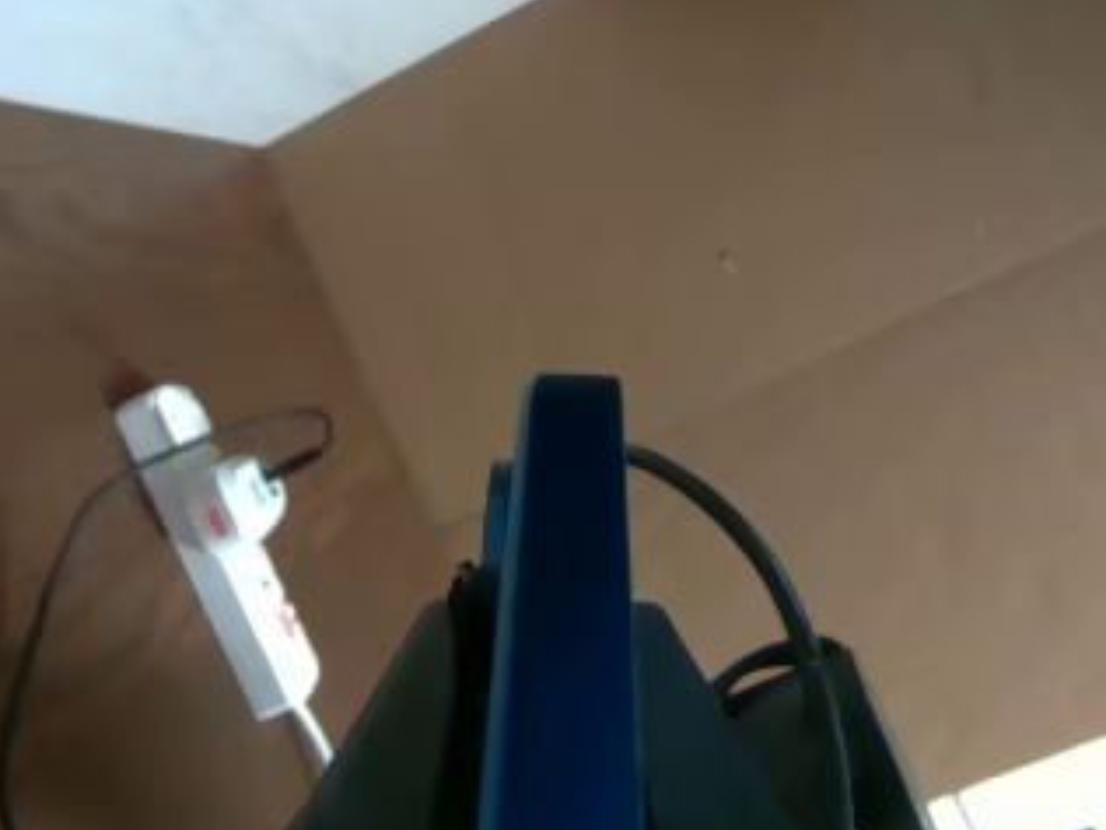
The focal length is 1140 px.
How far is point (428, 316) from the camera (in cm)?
108.8
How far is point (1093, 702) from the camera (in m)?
0.964
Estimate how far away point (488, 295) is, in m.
1.073
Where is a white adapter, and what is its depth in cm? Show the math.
Position in the image: (215, 499)
Opposite edges: (165, 387), (310, 687)
Apparent span = √((310 - 165)² + (687 - 387)²) = 333 px
Physical span ≈ 20.4 cm
Distance = focal length × physical span / apparent span = 1140 × 20.4 / 333 = 69.8 cm
